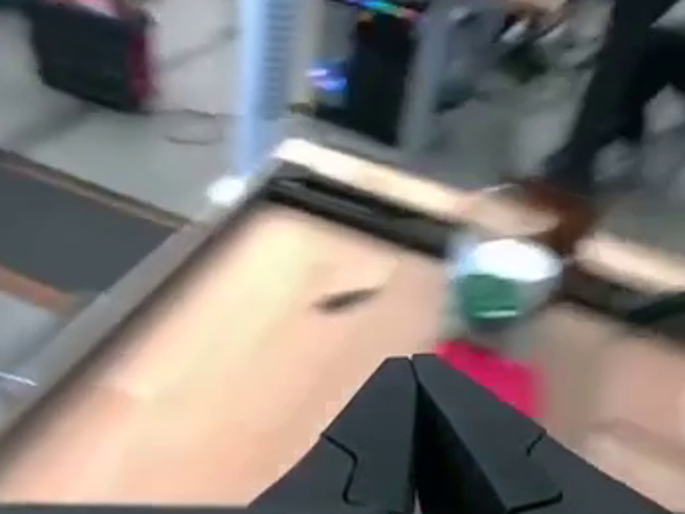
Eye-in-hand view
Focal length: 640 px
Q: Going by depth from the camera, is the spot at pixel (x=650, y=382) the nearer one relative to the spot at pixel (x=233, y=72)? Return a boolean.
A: true
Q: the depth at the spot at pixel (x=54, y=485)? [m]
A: 0.52
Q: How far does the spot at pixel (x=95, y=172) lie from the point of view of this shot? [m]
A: 2.28
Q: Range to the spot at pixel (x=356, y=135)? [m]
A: 2.72
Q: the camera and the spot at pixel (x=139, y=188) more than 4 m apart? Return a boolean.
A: false
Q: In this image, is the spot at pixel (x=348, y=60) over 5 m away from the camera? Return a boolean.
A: false
